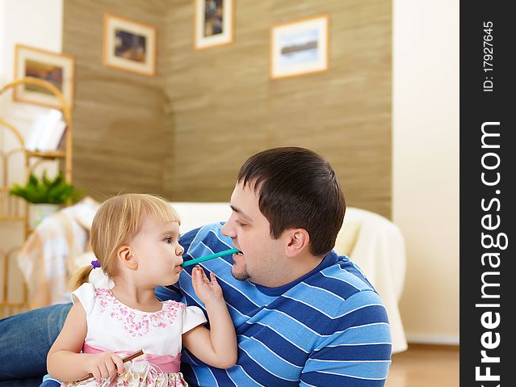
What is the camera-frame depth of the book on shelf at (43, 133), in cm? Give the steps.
Opposite edges: (51, 109), (51, 151)
Real size parallel to the image plane ≈ 26.4 cm
Size in pixels = 151 - 109 = 42 px
Focal length ≈ 750 px
Distance = focal length * real size / size in pixels = 750 * 26.4 / 42 = 471.4 cm
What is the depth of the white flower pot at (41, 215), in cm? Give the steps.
Opposite edges: (29, 207), (60, 207)
Real size parallel to the image plane ≈ 18.6 cm
Size in pixels = 60 - 29 = 31 px
Distance = focal length * real size / size in pixels = 750 * 18.6 / 31 = 450.0 cm
